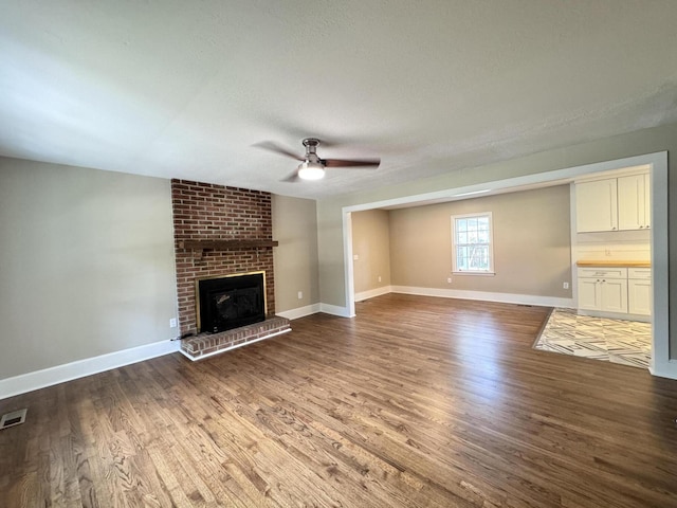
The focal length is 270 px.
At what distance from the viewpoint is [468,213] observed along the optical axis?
6504mm

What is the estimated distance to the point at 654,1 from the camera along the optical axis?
1.21m

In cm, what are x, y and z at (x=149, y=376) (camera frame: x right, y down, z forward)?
(-223, 144, 321)

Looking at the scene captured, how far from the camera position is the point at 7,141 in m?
2.49

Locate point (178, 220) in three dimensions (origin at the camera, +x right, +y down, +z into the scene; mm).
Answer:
(-2357, -490, 4004)

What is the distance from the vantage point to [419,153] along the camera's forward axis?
314 cm

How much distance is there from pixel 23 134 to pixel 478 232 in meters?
7.35

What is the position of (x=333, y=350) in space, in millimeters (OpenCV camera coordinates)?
(-66, 1337, 3762)

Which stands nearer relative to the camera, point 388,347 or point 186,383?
point 186,383

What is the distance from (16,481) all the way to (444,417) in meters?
3.00

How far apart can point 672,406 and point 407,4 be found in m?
3.53

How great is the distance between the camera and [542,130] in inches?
103

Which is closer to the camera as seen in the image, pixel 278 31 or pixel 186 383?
pixel 278 31

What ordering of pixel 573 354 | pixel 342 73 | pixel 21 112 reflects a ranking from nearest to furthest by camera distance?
pixel 342 73, pixel 21 112, pixel 573 354

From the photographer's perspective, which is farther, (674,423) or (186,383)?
(186,383)

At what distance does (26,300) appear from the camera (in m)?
2.97

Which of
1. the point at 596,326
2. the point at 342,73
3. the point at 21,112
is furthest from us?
the point at 596,326

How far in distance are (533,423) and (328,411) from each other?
162 cm

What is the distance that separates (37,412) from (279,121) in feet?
11.4

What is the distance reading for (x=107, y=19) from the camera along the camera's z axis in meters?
1.20

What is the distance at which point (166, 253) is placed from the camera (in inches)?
155

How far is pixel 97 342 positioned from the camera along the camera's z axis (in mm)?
3383

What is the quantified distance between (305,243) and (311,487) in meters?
4.46
